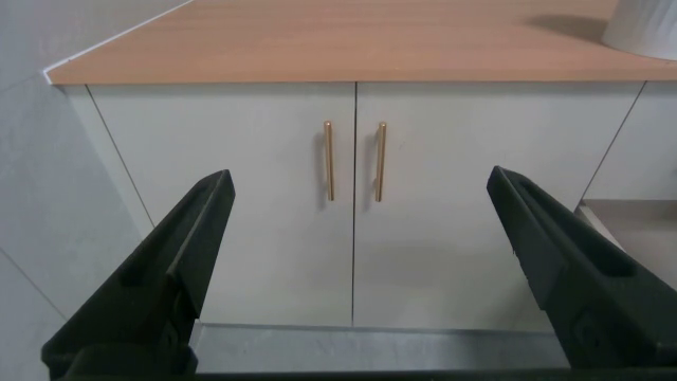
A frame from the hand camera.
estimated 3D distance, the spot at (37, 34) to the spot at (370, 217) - 20 inches
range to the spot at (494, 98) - 18 inches
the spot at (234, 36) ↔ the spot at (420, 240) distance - 18 inches
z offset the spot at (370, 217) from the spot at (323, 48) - 4 inches
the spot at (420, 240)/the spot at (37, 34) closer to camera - the spot at (37, 34)
